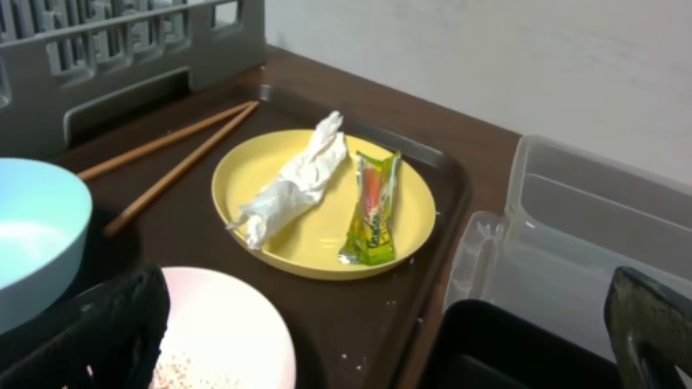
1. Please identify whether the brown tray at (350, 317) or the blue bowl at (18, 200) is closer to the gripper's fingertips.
the brown tray
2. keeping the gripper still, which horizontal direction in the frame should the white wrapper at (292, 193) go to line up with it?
right
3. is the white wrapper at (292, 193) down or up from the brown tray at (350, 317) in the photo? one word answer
up
